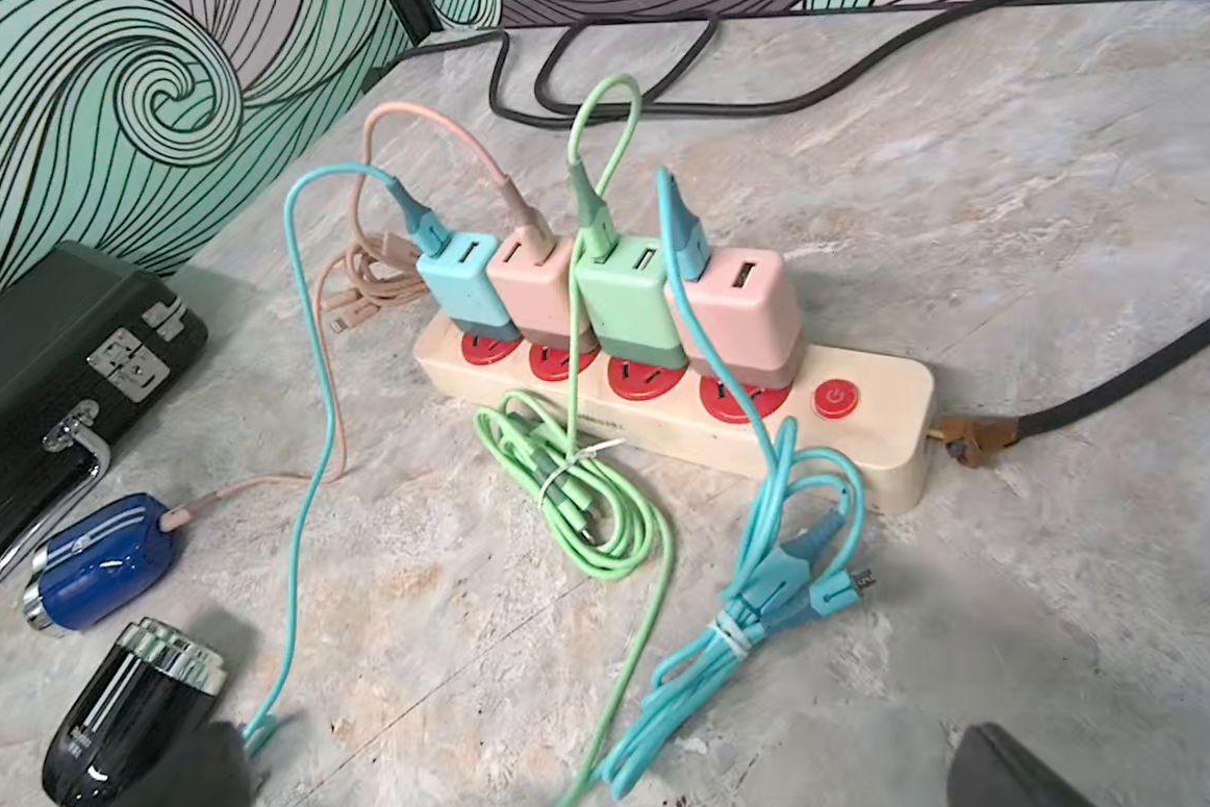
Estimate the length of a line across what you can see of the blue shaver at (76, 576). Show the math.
Real size ≈ 8.0 cm
Edge pixels: (23, 611), (159, 524)
Size in the image = √((159 − 23)² + (611 − 524)²) = 161 px
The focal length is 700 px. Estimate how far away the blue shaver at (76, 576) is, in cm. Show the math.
Depth = focal length × real size ÷ size in the image = 700 × 8.0 ÷ 161 = 34.8 cm
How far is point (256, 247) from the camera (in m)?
0.589
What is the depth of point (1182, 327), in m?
0.257
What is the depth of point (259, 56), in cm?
68.5
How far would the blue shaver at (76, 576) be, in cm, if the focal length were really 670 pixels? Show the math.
Depth = focal length × real size ÷ size in the image = 670 × 8.0 ÷ 161 = 33.3 cm
